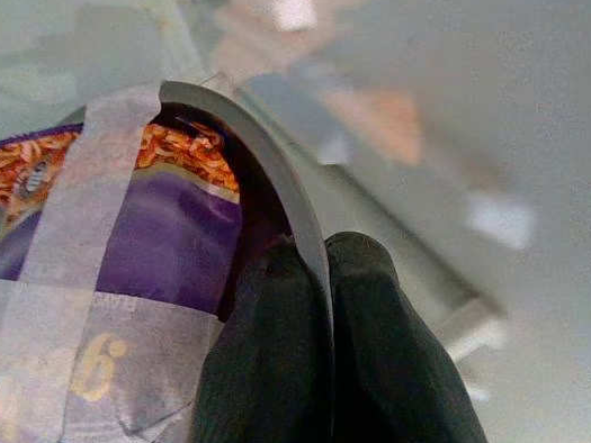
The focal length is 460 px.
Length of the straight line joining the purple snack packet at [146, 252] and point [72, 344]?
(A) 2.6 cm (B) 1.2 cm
(A) 2.6 cm
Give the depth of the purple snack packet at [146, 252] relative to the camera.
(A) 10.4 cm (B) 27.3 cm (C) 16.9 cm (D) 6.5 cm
(A) 10.4 cm
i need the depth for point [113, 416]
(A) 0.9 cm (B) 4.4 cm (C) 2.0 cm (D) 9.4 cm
(D) 9.4 cm
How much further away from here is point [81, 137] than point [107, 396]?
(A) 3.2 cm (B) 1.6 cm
(A) 3.2 cm
